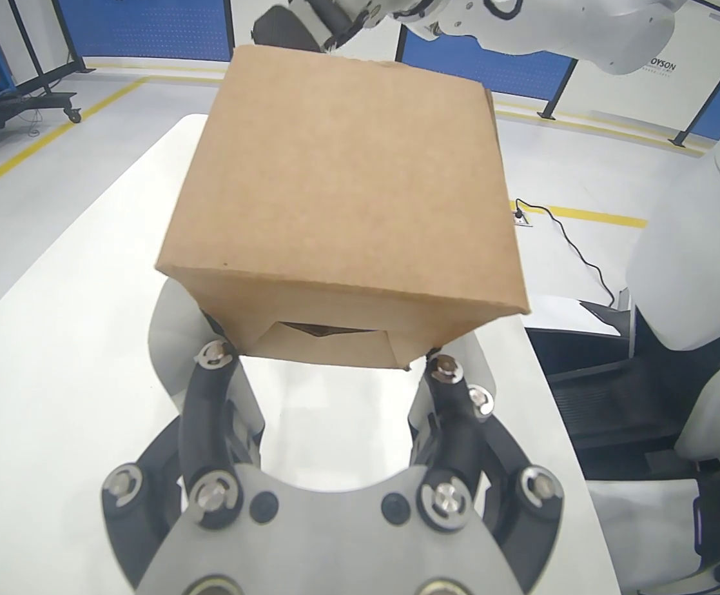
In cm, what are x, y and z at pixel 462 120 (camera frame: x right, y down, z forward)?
(2.9, -5.0, 8.8)

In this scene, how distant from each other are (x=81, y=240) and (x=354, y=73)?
0.443 meters

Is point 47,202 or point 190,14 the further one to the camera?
point 190,14

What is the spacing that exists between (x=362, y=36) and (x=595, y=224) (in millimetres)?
2297

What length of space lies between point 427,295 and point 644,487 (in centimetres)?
68.4

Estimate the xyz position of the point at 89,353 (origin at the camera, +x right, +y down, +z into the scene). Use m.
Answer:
(-0.254, 0.054, 0.263)

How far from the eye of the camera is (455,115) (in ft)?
0.288

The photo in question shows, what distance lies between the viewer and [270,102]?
78 millimetres

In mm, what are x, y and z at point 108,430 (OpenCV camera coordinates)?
(-201, 108, 225)

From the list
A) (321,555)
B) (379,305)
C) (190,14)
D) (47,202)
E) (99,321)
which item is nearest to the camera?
(321,555)

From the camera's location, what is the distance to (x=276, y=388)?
0.913 ft

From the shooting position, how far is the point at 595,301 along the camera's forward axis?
1.364 m

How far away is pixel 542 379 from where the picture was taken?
34.4 cm

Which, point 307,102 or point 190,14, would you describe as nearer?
point 307,102

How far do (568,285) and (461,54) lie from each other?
2.348 meters

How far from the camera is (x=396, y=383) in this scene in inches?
12.09

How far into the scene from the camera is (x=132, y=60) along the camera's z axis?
251.6 cm

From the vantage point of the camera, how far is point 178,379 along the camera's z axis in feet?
0.292

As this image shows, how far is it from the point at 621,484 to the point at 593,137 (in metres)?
3.231

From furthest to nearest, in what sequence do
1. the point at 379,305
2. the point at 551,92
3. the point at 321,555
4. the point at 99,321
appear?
1. the point at 551,92
2. the point at 99,321
3. the point at 379,305
4. the point at 321,555

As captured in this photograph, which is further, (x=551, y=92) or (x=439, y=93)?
(x=551, y=92)

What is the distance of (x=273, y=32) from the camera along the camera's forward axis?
209 mm

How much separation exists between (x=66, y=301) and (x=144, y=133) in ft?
7.010
